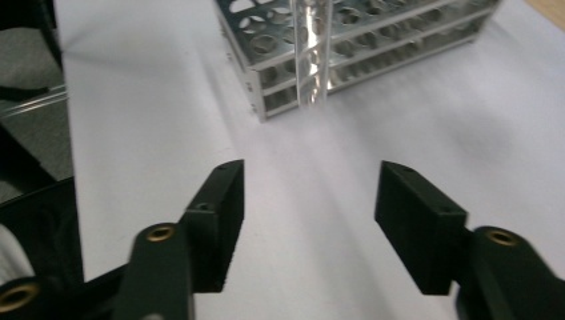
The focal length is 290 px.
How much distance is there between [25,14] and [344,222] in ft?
4.764

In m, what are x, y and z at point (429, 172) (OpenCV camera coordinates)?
(0.123, 0.011, 0.240)

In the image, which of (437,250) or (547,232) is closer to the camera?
(437,250)

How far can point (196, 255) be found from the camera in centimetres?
7.3

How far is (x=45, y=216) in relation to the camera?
1.178 ft

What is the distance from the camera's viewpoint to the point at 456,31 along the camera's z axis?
0.932ft

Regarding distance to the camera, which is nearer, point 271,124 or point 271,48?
point 271,48

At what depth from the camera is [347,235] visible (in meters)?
0.221

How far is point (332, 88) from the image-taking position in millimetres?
271

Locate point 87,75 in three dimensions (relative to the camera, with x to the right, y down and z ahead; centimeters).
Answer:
(-21.0, -9.1, 31.0)

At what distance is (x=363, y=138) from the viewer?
0.258m

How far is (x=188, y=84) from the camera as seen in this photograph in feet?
0.972

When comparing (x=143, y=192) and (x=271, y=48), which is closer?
(x=271, y=48)

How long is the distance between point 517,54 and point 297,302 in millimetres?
322

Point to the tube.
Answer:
[311,56]

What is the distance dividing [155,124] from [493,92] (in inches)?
12.73

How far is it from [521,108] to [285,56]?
225mm

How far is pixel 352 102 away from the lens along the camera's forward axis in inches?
10.85
